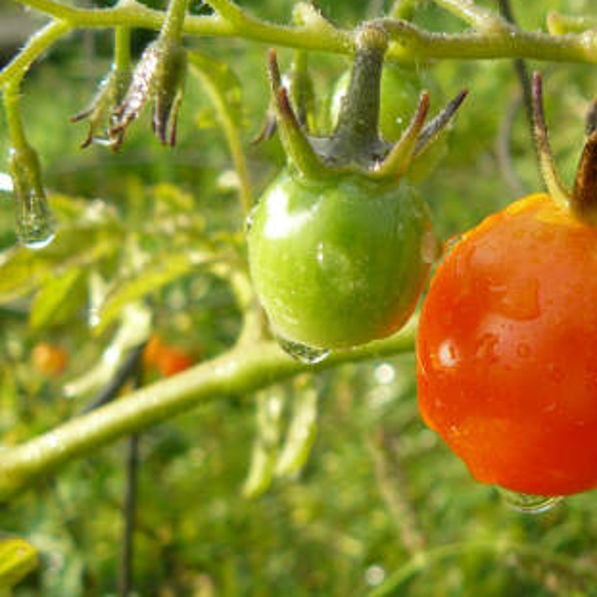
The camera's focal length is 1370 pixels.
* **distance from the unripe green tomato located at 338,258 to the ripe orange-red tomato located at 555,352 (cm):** 2.3
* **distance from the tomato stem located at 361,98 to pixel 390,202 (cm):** 1.0
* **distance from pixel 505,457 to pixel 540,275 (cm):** 1.9
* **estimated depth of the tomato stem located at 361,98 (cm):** 12.7
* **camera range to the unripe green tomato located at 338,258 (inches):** 5.1
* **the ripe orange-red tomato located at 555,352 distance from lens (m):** 0.132
